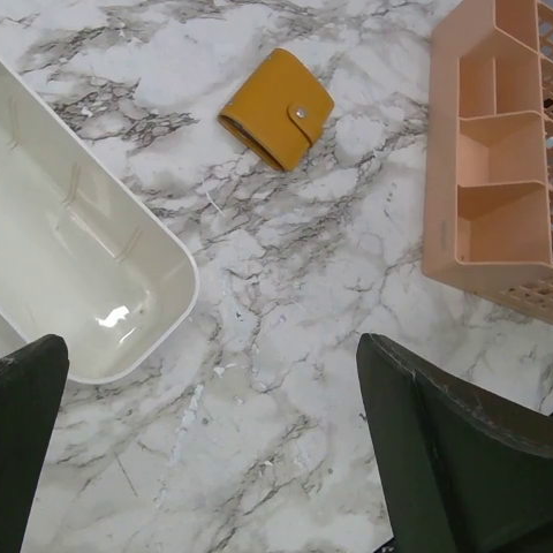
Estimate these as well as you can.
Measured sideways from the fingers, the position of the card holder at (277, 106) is 44 mm right.
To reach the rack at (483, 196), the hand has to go right.
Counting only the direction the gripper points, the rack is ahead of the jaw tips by 290 mm.
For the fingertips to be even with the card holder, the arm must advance 320 mm.
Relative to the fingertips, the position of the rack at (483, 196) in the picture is higher.
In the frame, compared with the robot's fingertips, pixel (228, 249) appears higher.
